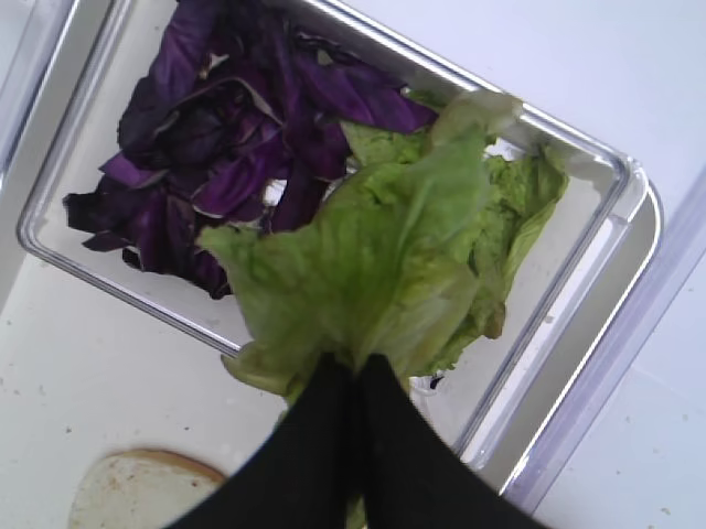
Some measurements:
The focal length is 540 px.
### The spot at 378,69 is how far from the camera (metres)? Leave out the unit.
0.226

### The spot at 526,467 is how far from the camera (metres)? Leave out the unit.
0.264

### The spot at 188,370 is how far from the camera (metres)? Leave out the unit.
0.264

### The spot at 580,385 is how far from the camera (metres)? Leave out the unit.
0.256

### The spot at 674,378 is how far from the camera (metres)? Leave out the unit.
0.254

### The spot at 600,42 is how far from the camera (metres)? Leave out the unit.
0.234

